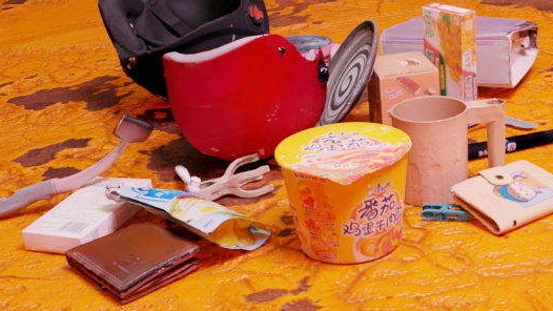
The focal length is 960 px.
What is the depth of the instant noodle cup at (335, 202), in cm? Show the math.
Endpoints: (344, 122), (344, 263)
Real span ≈ 14.6 cm
Apparent span = 263 − 122 = 141 px
Distance = focal length × real span ÷ apparent span = 960 × 14.6 ÷ 141 = 99.4 cm
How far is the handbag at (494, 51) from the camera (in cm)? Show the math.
Endpoints: (380, 42), (537, 54)
Real span ≈ 23.2 cm
Apparent span = √((537 − 380)² + (54 − 42)²) = 157 px
Distance = focal length × real span ÷ apparent span = 960 × 23.2 ÷ 157 = 141.9 cm
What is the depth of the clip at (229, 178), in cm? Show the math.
Endpoints: (182, 181), (269, 166)
Real span ≈ 10.6 cm
Apparent span = √((269 − 182)² + (181 − 166)²) = 88 px
Distance = focal length × real span ÷ apparent span = 960 × 10.6 ÷ 88 = 115.6 cm
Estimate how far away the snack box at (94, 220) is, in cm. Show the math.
Endpoints: (24, 245), (152, 183)
Real span ≈ 16.7 cm
Apparent span = √((152 − 24)² + (245 − 183)²) = 142 px
Distance = focal length × real span ÷ apparent span = 960 × 16.7 ÷ 142 = 112.9 cm
